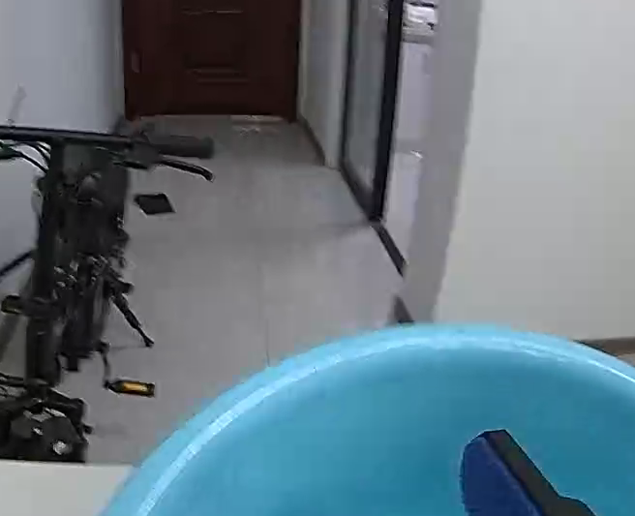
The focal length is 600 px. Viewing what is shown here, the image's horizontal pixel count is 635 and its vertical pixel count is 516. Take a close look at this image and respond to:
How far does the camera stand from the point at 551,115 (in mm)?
1426

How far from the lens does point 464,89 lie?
1.419 metres

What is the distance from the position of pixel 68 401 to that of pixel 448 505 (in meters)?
0.772

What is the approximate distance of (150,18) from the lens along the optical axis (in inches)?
141.83

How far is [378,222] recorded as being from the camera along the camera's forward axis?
2.638 meters

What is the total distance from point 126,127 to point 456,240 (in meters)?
2.781

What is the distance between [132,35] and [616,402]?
395.9 cm

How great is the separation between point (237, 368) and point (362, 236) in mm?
1037

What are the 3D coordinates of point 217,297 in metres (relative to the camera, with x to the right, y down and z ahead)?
(-0.335, 0.134, 1.974)

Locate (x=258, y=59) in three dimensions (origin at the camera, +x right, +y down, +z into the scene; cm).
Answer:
(-36.8, -134.4, 386.5)

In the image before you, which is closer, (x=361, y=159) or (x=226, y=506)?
(x=226, y=506)

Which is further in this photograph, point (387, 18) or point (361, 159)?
point (361, 159)

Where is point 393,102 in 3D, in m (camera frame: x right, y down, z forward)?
(0.329, -0.644, 2.416)

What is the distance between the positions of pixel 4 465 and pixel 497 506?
37.0 centimetres

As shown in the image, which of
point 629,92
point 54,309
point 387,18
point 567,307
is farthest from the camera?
point 387,18

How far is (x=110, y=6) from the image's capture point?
10.328ft

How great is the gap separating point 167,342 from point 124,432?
0.404m

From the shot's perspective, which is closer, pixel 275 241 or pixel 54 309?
pixel 54 309

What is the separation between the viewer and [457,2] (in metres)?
1.399

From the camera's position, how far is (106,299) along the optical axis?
1.565 m

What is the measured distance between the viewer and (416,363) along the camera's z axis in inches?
10.30

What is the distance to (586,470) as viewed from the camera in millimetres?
267

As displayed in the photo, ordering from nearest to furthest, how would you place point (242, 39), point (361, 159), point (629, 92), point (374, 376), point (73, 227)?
point (374, 376), point (73, 227), point (629, 92), point (361, 159), point (242, 39)
